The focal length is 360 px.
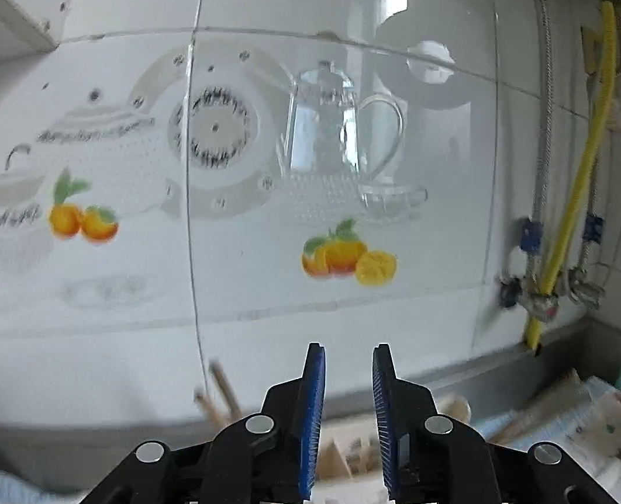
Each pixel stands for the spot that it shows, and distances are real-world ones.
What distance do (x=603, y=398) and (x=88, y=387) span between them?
0.673 m

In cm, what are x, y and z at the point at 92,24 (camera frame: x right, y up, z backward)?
(-19.0, 19.1, -21.7)

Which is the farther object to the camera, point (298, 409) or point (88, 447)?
point (88, 447)

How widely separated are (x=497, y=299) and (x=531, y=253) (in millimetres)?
79

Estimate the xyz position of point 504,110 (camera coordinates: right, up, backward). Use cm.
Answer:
(22.9, 17.4, -36.5)

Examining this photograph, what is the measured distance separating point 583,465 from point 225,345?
48.5 centimetres

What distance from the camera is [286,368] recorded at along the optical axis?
349mm

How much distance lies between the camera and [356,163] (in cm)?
32.3

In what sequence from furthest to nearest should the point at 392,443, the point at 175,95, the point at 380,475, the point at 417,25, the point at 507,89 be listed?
the point at 507,89, the point at 417,25, the point at 175,95, the point at 380,475, the point at 392,443

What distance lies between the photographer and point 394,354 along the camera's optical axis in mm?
391

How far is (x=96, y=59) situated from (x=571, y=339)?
741mm

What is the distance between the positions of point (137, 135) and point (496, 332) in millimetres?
484

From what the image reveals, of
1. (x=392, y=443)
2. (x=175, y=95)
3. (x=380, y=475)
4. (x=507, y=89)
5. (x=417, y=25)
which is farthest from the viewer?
(x=507, y=89)

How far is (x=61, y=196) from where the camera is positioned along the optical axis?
0.245 meters

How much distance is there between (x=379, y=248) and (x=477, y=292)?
15.9cm

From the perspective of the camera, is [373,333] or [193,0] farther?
[373,333]

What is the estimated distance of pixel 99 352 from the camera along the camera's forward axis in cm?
28.3

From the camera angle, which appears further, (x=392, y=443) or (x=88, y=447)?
(x=88, y=447)

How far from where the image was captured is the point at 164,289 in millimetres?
293

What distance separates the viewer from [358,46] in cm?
29.5

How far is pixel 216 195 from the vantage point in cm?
29.0

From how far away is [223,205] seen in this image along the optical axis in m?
0.294

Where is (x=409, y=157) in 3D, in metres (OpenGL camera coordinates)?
(0.096, 0.094, -0.339)
